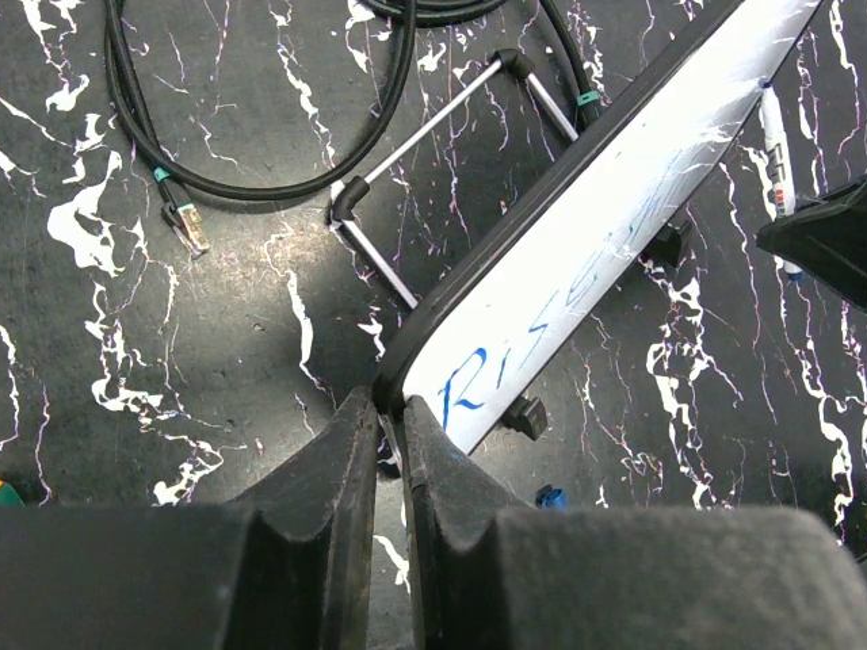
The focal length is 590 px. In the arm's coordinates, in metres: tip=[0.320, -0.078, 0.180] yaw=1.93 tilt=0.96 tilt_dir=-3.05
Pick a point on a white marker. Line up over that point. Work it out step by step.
White marker: at (780, 138)
Where the gripper would land: (280, 373)
Gap right in the picture ≈ 0.356 m
Gap up in the picture ≈ 0.166 m
Picture right, in the arm's axes = (cos(yaw), sin(yaw)) = (cos(1.93), sin(1.93)) = (-0.352, 0.936)
Picture up, in the arm's axes = (-sin(yaw), cos(yaw)) = (-0.936, -0.352)
Move = gap right × picture right + gap up × picture up = 0.356 × (-0.352, 0.936) + 0.166 × (-0.936, -0.352) = (-0.281, 0.275) m
New position = tip + move = (0.320, -0.078) + (-0.281, 0.275) = (0.039, 0.197) m
Distance to move = √((-0.281)² + 0.275²) = 0.393 m
Already lined up (within 0.02 m)? 0.393 ≥ 0.02, so no
